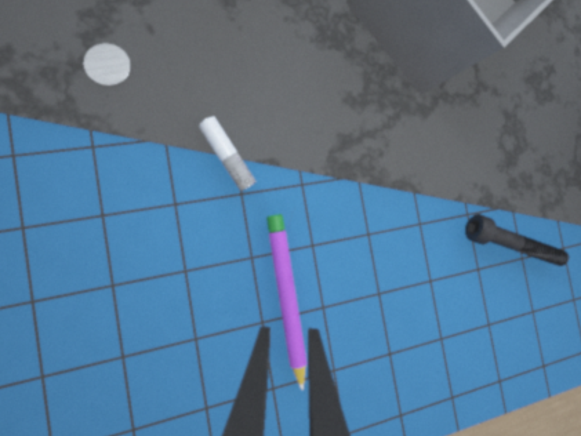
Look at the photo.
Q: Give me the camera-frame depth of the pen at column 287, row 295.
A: 8.2 inches
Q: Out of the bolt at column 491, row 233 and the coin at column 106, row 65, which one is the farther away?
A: the bolt
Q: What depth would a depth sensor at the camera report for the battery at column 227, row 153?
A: 7.8 inches
